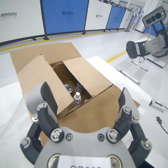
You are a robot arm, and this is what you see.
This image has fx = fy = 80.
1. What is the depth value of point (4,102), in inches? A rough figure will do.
14 in
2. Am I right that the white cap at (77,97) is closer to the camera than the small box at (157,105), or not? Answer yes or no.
yes
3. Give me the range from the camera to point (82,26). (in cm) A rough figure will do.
257 cm
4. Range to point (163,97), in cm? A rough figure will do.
136 cm
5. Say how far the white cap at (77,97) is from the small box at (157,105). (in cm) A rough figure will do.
149 cm
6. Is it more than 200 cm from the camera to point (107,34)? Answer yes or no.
yes
